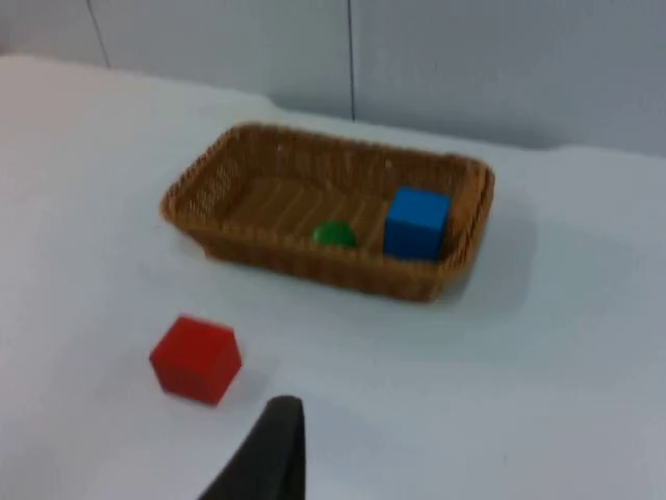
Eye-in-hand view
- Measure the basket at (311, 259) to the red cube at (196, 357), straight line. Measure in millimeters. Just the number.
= 137
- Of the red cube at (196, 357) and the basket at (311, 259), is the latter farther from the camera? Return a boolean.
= True
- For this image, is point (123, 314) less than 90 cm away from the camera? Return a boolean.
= True
